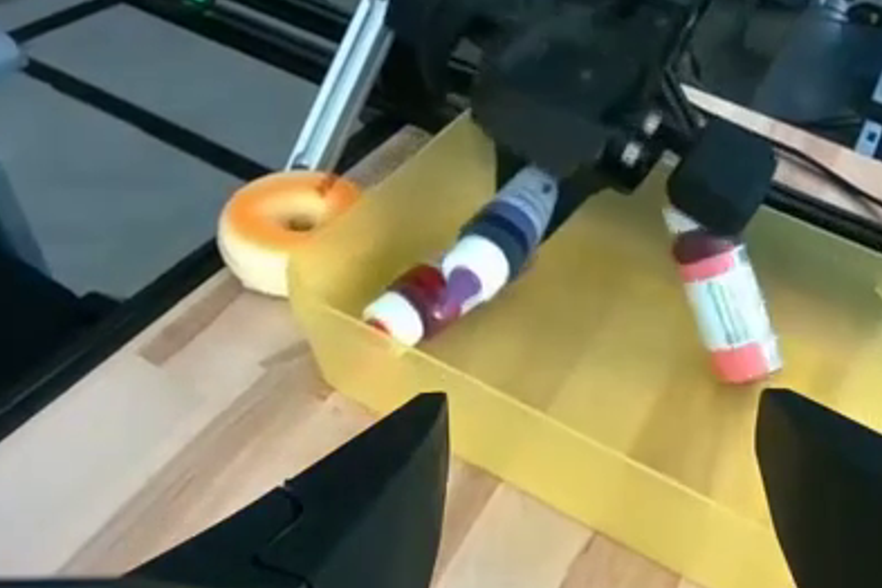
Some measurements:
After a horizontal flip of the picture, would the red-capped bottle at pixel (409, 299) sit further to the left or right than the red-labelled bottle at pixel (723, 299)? right
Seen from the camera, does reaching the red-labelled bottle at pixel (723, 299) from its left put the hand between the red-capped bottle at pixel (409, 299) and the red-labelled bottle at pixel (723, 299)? yes
